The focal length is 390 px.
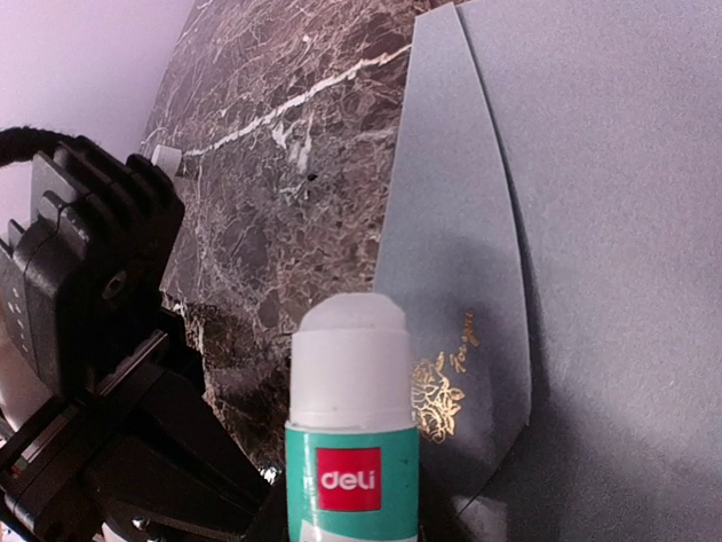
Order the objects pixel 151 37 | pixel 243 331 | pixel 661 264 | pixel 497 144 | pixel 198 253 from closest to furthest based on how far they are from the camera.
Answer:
pixel 661 264 < pixel 497 144 < pixel 243 331 < pixel 198 253 < pixel 151 37

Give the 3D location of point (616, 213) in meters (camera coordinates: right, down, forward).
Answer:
(0.053, -0.012, 0.070)

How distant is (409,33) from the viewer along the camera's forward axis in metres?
0.122

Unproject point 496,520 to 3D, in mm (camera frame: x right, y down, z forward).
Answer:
(33, 60, 77)

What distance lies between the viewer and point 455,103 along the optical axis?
4.05 inches

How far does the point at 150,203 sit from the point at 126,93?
0.592m

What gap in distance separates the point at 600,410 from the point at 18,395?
0.487 ft

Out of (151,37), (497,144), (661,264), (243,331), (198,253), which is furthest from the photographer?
(151,37)

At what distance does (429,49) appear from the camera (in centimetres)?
11.2

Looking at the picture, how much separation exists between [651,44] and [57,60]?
67.7cm

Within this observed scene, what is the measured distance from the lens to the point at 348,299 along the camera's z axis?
0.066 m

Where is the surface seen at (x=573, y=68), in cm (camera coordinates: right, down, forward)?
(5.3, -5.0, 7.8)

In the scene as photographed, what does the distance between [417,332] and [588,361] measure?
0.046m

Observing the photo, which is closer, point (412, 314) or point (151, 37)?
point (412, 314)

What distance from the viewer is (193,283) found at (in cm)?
23.2

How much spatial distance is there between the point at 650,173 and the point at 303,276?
117 mm

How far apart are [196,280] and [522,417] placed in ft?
0.678

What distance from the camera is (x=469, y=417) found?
0.087 metres

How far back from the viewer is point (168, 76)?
1.497ft

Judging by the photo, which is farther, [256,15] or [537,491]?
[256,15]

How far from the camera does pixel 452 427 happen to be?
0.090 metres

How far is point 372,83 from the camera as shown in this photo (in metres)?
0.133

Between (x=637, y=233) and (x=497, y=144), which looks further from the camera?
(x=497, y=144)
